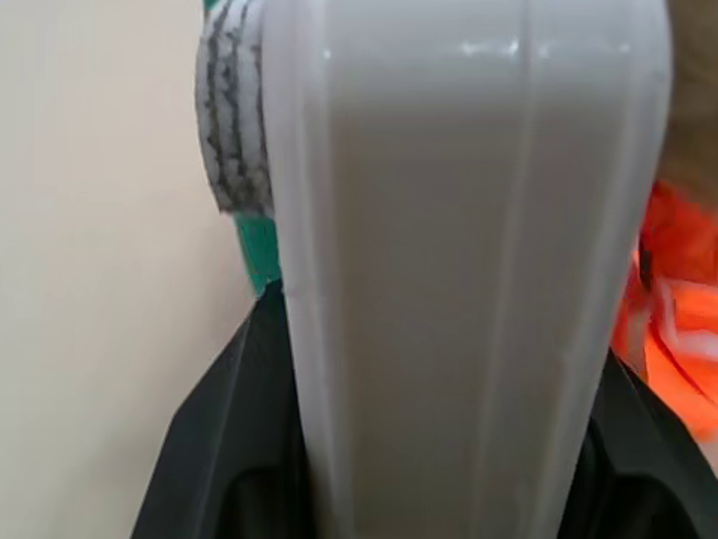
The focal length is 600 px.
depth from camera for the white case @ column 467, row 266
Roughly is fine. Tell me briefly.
Maybe 5 cm.
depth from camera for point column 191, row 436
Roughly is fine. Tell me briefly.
Maybe 6 cm.
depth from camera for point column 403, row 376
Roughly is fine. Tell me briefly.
Maybe 6 cm.
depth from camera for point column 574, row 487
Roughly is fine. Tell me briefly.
Maybe 6 cm.
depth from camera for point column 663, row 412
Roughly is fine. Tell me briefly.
Maybe 6 cm.
